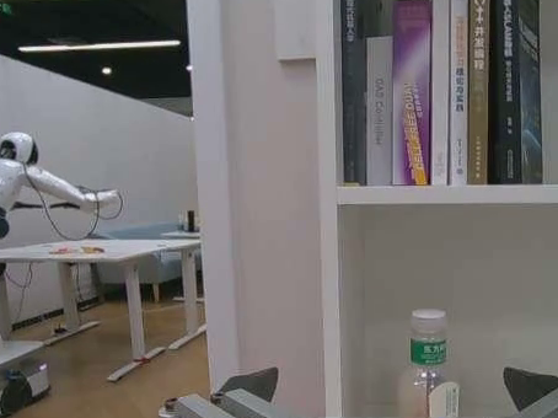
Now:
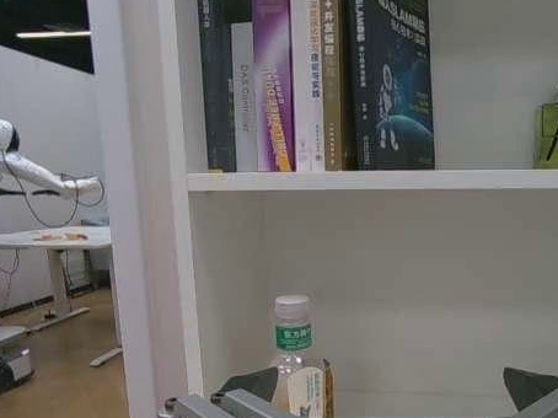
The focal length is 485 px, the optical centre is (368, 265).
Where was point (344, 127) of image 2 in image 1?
[488, 141]
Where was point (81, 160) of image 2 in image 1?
[90, 173]
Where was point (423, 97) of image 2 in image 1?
[536, 112]
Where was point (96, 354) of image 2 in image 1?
[112, 369]
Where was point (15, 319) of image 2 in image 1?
[25, 333]
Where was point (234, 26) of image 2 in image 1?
[370, 40]
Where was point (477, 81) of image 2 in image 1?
out of view
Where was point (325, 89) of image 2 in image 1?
[471, 102]
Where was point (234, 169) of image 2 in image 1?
[365, 182]
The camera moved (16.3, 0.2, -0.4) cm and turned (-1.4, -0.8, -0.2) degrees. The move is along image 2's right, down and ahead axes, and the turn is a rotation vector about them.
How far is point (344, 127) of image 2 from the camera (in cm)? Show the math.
Same point in image 1: (488, 141)
Lens distortion: small
Corrected for the turn = (488, 141) rotated by (1.4, 0.8, 0.2) degrees = (496, 128)
Disparity in x = 496 − 344 = 152 px
Pixels from centre = 496 − 368 = 128 px
Depth = (focal length × move right − pixels from centre × move ahead) ÷ disparity = (485 × 16.3 − 128 × (-0.4)) ÷ 152 = (7905.5 − (-51.2)) ÷ 152 = 7956.7 ÷ 152 = 52.3 cm
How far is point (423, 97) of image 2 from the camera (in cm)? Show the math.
Same point in image 1: (536, 112)
Lens distortion: small
Corrected for the turn = (536, 112) rotated by (1.4, 0.8, 0.2) degrees = (546, 99)
Disparity in x = 546 − 423 = 123 px
Pixels from centre = 546 − 368 = 178 px
Depth = (focal length × move right − pixels from centre × move ahead) ÷ disparity = (485 × 16.3 − 178 × (-0.4)) ÷ 123 = (7905.5 − (-71.2)) ÷ 123 = 7976.7 ÷ 123 = 64.9 cm
